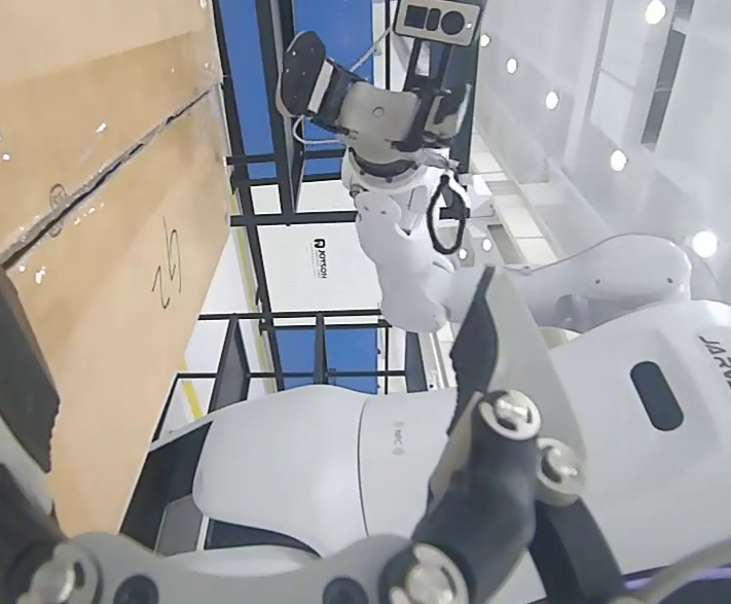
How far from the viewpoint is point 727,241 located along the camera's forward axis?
4417mm

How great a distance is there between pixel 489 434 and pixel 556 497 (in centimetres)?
1.4

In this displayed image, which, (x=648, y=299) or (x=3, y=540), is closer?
(x=3, y=540)

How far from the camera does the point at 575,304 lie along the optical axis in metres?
0.705

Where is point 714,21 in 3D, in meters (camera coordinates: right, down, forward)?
(2.646, -2.122, 4.024)

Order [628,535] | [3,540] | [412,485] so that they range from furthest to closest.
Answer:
[412,485] → [628,535] → [3,540]

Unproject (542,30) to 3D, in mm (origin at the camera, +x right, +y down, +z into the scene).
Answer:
(1813, -2766, 5227)

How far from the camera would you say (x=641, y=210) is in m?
4.899

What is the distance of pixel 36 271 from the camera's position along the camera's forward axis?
11.7 cm

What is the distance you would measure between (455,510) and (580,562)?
0.022 metres

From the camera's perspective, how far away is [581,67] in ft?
16.402

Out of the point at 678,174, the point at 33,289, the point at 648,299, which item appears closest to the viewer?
the point at 33,289

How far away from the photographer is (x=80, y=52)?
137mm

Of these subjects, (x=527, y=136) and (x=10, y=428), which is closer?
(x=10, y=428)

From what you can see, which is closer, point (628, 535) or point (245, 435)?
point (628, 535)

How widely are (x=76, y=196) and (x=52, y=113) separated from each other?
0.027 metres

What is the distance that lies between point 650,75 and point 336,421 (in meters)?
5.066

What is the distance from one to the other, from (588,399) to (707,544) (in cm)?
13.5

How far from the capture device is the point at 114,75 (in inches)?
6.46

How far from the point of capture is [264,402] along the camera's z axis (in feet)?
2.016

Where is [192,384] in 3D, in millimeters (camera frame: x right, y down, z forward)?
(-819, 405, 2305)

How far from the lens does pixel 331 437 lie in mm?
551

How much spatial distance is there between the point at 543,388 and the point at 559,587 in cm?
3.1
